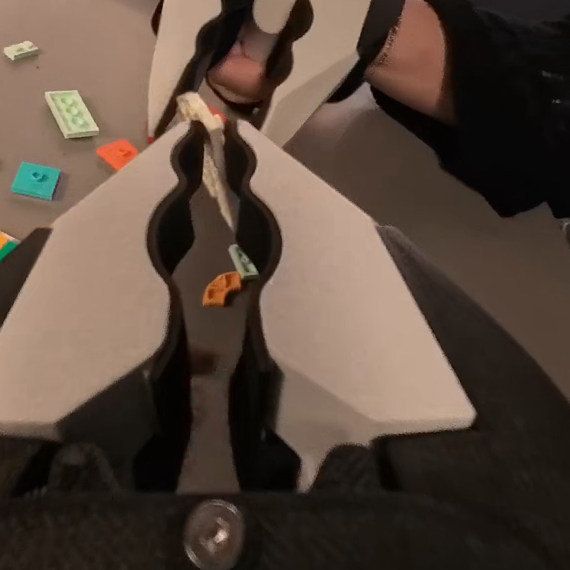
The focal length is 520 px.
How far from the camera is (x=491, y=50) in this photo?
0.30 meters

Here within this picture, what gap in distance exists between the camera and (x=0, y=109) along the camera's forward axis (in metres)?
0.22

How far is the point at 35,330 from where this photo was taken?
0.07 m

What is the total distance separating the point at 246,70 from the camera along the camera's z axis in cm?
22.3

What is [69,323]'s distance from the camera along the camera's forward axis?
0.249 feet

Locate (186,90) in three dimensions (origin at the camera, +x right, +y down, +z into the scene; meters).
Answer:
(-0.032, -0.063, 0.155)

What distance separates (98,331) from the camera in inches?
2.98

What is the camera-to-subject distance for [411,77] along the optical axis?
0.31 m

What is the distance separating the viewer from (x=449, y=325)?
83 mm

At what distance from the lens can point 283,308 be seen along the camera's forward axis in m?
0.08
